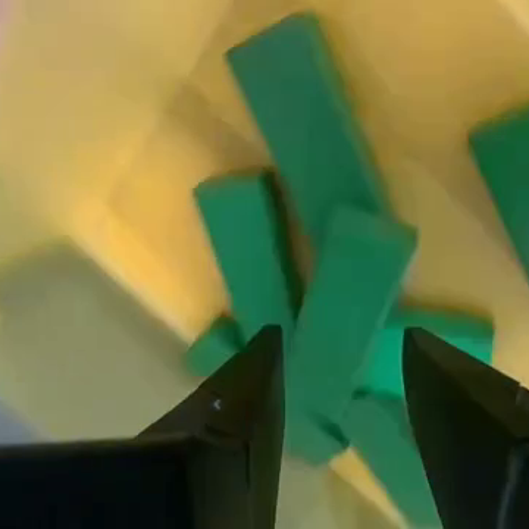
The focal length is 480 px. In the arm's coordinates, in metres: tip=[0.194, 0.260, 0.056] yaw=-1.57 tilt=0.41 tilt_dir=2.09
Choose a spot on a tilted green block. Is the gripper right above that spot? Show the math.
Tilted green block: at (341, 316)
Going straight down, the gripper lands at: (389, 279)
Offset right in the picture ≈ -0.014 m
Offset up in the picture ≈ -0.016 m
Picture right, in the arm's axes = (cos(yaw), sin(yaw)) = (cos(-1.57), sin(-1.57)) = (0.001, -1.000)
Picture up, in the arm's axes = (-sin(yaw), cos(yaw)) = (1.000, 0.001)
Move = offset right × picture right + offset up × picture up = -0.014 × (0.001, -1.000) + (-0.016) × (1.000, 0.001) = (-0.016, 0.014) m
New position = tip + move = (0.194, 0.260) + (-0.016, 0.014) = (0.178, 0.274) m
Distance to move = √((-0.016)² + 0.014²) = 0.021 m
Lined up (within 0.02 m)? 0.021 ≥ 0.02, so no
